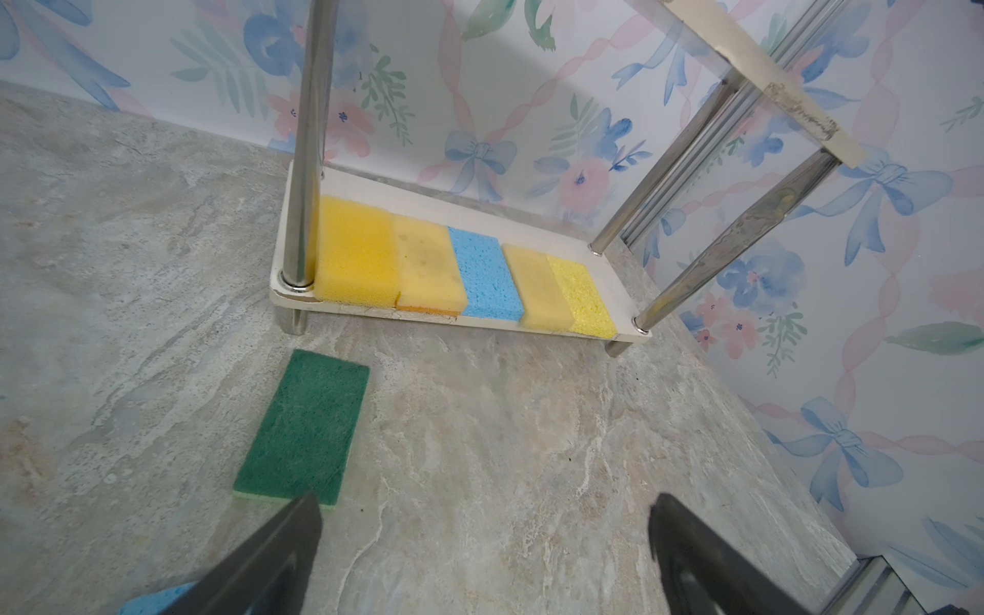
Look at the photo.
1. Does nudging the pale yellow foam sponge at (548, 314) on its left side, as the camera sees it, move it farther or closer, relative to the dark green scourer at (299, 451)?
farther
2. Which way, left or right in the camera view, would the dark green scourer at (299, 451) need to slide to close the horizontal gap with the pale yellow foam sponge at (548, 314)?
right
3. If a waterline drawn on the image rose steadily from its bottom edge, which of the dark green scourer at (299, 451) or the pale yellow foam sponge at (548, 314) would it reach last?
the pale yellow foam sponge
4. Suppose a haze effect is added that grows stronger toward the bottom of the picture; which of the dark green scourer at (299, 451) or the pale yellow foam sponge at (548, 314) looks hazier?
the dark green scourer
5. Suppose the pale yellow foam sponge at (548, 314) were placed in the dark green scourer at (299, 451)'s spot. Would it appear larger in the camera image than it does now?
yes
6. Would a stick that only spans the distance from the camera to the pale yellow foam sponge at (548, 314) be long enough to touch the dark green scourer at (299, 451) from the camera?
yes
